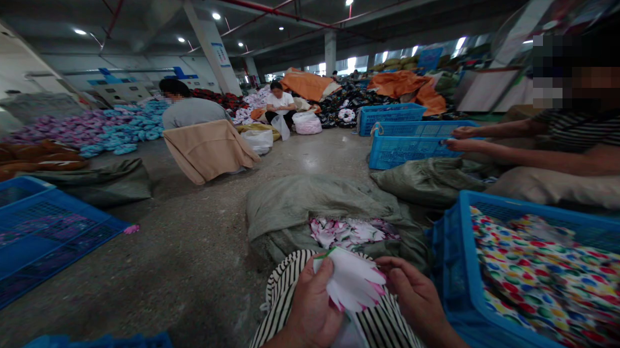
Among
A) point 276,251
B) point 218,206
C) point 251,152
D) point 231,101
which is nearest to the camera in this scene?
point 276,251

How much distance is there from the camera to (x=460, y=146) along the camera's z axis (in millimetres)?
681

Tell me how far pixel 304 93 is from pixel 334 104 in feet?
2.441

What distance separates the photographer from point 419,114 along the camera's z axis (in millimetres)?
1871

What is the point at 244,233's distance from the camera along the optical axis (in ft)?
2.966

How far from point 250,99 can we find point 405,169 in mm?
4124

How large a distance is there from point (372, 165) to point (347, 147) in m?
0.601

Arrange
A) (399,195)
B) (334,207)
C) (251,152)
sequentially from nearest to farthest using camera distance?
(334,207) < (399,195) < (251,152)

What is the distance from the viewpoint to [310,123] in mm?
2302

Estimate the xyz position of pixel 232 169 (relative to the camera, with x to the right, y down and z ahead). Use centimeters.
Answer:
(-70.6, -6.0, 134.4)

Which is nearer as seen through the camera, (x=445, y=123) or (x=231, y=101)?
(x=445, y=123)

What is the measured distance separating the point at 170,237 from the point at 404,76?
416.8 cm

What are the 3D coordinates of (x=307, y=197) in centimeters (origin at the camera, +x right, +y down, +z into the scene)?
(-1.8, 17.0, 84.9)

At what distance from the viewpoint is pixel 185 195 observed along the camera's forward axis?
1285 millimetres

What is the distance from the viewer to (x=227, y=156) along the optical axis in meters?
1.240

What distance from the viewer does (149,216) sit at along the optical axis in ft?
3.482

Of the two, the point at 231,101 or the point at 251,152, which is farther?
the point at 231,101

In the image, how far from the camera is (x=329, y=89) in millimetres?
2842

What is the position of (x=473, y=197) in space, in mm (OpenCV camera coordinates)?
(578, 111, 590)

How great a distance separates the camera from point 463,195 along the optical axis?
1.935 feet

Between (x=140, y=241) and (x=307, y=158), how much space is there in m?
1.542

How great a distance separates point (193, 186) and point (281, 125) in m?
1.449
